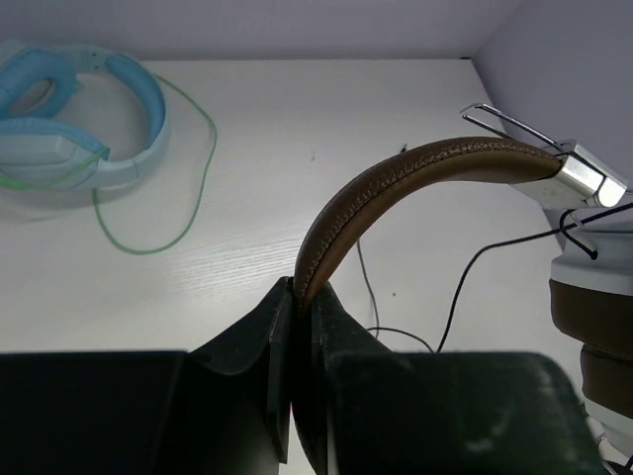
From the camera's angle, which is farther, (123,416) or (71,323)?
(71,323)

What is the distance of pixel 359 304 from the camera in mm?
560

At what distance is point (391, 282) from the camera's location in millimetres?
590

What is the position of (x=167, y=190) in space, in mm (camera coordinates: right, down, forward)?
(-202, -70, 513)

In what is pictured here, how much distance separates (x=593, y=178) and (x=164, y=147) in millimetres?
475

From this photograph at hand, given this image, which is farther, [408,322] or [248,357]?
[408,322]

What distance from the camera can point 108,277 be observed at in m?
0.456

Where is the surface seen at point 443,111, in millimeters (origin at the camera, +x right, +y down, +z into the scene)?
(242, -257, 752)

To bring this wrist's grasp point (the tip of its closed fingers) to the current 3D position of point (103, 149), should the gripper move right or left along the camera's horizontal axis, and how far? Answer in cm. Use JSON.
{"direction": "left", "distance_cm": 23.8}

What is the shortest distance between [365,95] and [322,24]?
0.139m

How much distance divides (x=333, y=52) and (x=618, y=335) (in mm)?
666

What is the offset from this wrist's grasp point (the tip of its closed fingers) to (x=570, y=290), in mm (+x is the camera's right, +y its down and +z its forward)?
(106, 3, 3)

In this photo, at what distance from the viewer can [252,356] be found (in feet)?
0.244

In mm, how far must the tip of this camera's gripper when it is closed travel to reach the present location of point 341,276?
417

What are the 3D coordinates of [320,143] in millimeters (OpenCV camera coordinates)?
(3, -160, 625)

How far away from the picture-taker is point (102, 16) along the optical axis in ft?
1.575

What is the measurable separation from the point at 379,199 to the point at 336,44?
638 mm

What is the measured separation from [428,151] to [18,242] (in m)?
0.488

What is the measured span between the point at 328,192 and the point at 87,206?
1.077 feet

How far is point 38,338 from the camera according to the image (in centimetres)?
41.3

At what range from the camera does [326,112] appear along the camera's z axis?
0.650 meters

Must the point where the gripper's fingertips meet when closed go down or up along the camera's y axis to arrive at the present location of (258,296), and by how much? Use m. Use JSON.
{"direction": "down", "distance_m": 0.054}

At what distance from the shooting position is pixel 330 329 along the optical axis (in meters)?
0.093

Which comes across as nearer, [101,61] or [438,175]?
[438,175]

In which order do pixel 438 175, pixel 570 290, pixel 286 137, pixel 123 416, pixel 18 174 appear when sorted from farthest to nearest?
pixel 286 137, pixel 18 174, pixel 570 290, pixel 438 175, pixel 123 416

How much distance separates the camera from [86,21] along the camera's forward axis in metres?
0.480

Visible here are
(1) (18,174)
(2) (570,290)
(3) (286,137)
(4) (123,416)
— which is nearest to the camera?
(4) (123,416)
